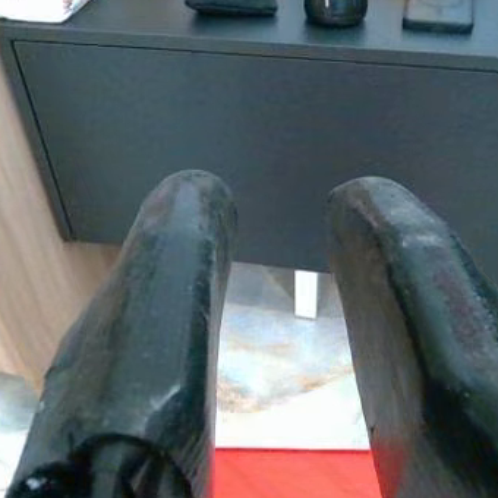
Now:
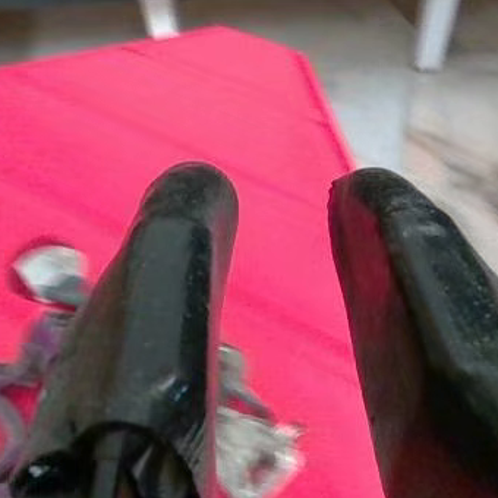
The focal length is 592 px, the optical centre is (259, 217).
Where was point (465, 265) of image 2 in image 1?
on the gripper
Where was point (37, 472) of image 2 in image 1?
on the gripper
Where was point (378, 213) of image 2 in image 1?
on the gripper
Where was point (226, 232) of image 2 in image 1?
on the gripper
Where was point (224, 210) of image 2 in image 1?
on the gripper
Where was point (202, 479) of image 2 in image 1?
on the gripper
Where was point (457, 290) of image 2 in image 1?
on the gripper
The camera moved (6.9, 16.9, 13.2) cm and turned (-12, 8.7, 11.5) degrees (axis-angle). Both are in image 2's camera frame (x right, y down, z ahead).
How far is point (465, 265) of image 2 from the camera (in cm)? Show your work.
Match in image 1: it moves with the camera, so can't triangulate
Estimated depth ≈ 6.5 cm
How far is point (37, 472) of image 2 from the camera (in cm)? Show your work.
Match in image 1: it moves with the camera, so can't triangulate
Estimated depth ≈ 6.4 cm
